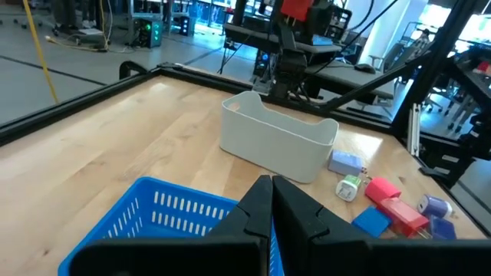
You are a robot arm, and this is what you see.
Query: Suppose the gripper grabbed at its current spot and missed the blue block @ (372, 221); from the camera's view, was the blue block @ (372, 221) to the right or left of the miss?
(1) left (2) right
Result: 2
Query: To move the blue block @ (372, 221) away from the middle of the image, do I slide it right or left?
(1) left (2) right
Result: 2
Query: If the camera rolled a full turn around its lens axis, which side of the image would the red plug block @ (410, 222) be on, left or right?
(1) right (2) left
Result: 1
